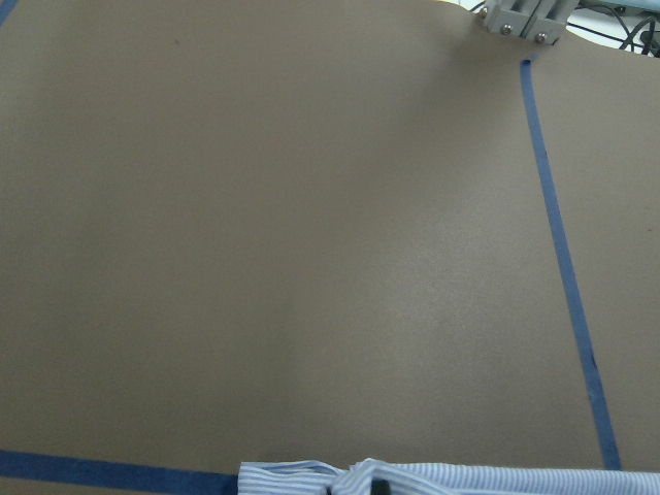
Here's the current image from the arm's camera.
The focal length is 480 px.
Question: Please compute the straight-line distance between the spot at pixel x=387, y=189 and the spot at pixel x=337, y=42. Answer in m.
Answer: Around 0.147 meters, point to point.

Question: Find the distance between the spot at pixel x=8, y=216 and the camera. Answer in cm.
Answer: About 25.7 centimeters from the camera.

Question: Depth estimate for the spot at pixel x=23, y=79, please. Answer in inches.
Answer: Around 12.1 inches.

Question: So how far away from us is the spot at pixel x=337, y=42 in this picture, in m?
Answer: 0.383 meters, roughly.

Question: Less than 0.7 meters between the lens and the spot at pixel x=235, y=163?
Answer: Yes

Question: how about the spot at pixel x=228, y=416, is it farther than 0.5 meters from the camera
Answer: No

